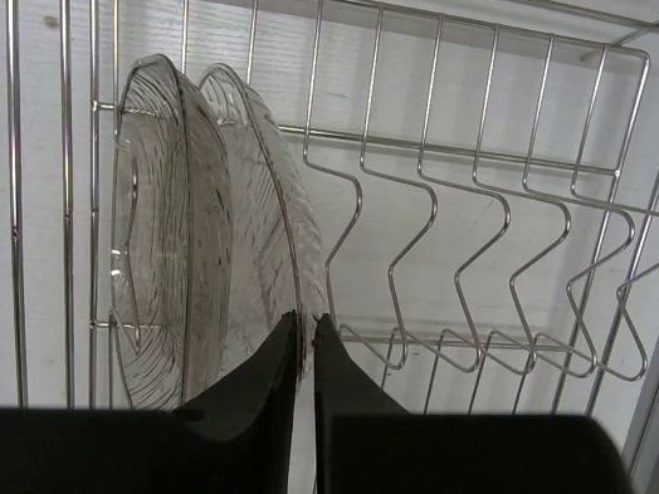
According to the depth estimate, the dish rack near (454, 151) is eleven inches from the camera.
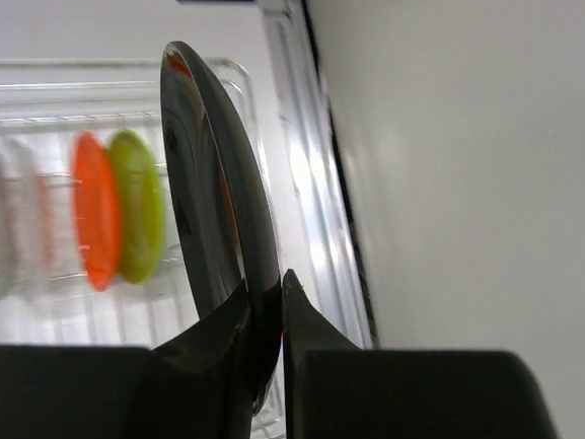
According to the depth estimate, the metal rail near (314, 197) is twenty-two inches from the camera.
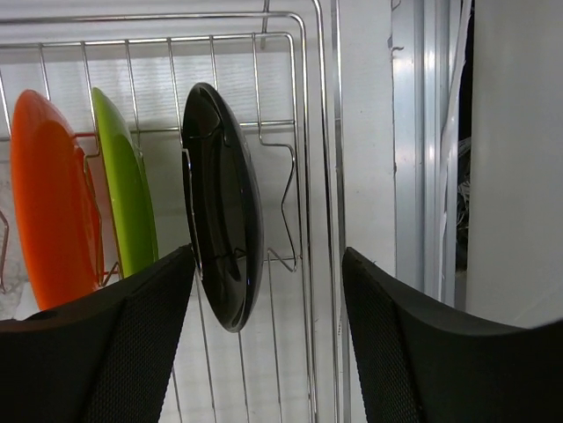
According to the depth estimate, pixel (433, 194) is thirteen inches from the camera.
